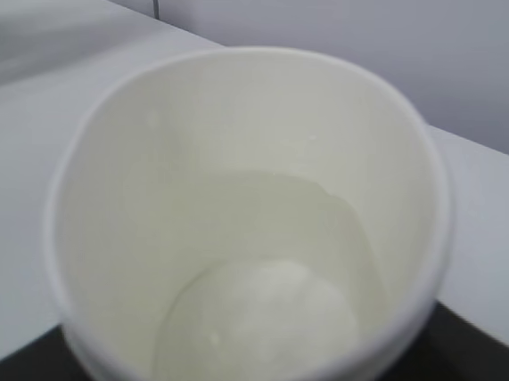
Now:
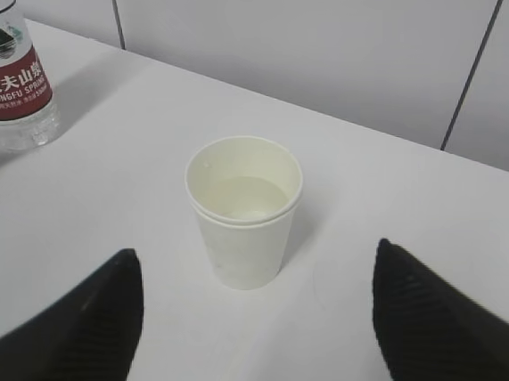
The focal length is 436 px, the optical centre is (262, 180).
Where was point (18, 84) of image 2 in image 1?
out of view
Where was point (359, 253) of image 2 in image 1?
out of view
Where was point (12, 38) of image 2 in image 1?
out of view
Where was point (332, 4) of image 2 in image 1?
out of view
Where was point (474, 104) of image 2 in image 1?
out of view
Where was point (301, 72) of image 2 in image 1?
[411, 56]
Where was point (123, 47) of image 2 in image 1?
[155, 16]
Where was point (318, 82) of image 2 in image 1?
[440, 74]
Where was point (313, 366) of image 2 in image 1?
out of view
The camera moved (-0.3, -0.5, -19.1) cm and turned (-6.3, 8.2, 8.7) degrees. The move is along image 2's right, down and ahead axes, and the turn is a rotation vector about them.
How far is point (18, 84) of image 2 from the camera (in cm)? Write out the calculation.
Match in image 1: out of view, so can't triangulate
Estimated depth ~ 38.6 cm
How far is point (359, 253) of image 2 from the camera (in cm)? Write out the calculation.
Match in image 1: out of view, so can't triangulate
Estimated depth ~ 33.5 cm
